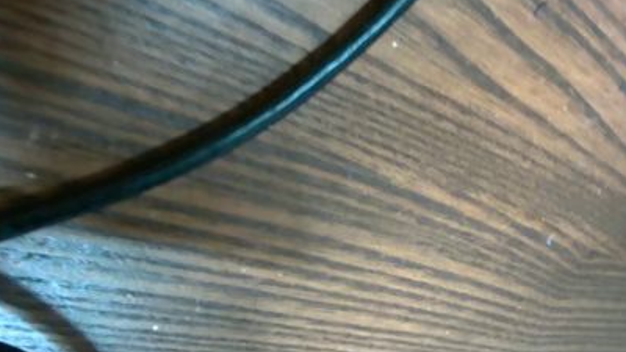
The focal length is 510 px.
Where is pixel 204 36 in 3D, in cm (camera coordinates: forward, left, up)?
(8.1, 1.7, 2.1)

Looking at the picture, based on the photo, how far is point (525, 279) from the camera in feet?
0.486

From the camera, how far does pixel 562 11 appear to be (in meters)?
0.108

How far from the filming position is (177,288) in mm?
100

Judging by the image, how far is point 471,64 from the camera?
0.104 meters

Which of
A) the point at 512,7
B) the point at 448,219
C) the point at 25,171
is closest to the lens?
the point at 25,171

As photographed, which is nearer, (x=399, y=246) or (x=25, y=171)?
(x=25, y=171)

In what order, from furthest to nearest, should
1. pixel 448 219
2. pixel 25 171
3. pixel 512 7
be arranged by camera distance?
pixel 448 219
pixel 512 7
pixel 25 171

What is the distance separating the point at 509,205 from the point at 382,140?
0.048m

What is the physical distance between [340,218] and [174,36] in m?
0.050

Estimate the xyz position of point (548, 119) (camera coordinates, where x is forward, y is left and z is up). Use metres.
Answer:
(0.121, -0.056, 0.013)

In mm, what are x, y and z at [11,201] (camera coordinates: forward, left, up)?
(80, 47, -4)

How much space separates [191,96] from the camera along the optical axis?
84 mm

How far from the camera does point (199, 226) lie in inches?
3.76

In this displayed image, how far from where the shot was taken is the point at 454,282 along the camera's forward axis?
0.135 m

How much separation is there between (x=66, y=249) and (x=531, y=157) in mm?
105

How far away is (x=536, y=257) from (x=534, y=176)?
0.100 feet

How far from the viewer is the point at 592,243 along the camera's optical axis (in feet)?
0.507

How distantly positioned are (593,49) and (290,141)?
0.075m

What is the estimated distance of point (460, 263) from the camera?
0.434 ft

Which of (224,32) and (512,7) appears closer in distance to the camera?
(224,32)

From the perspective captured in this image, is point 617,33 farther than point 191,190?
Yes

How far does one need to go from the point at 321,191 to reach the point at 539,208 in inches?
2.65
